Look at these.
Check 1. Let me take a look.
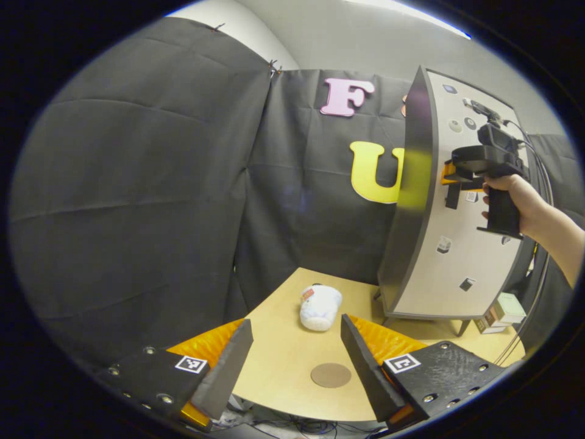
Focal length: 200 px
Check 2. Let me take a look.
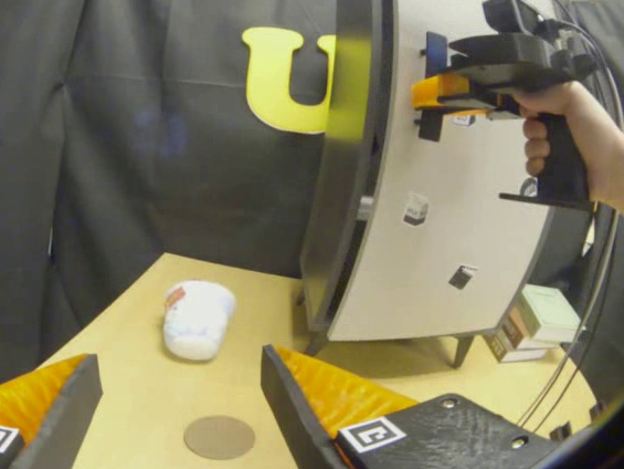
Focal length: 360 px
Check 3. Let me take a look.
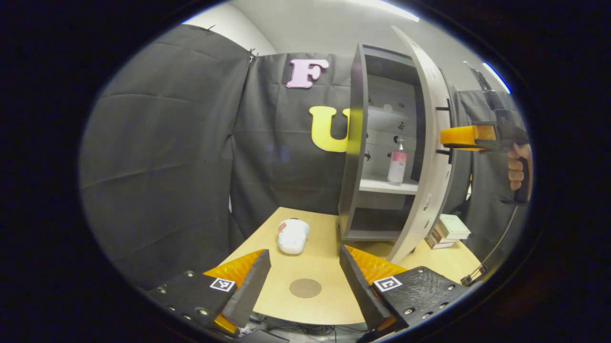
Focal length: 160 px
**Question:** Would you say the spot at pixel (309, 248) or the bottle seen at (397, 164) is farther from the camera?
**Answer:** The spot at pixel (309, 248).

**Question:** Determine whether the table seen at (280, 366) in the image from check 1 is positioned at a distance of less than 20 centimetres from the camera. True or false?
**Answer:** False.

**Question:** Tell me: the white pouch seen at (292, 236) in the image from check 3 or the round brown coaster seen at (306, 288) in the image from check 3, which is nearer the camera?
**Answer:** The round brown coaster.

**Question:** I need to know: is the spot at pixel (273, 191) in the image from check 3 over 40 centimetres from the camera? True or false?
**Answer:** True.

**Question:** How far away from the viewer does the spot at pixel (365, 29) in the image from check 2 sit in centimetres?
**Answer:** 46 centimetres.

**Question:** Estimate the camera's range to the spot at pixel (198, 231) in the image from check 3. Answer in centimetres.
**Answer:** 70 centimetres.

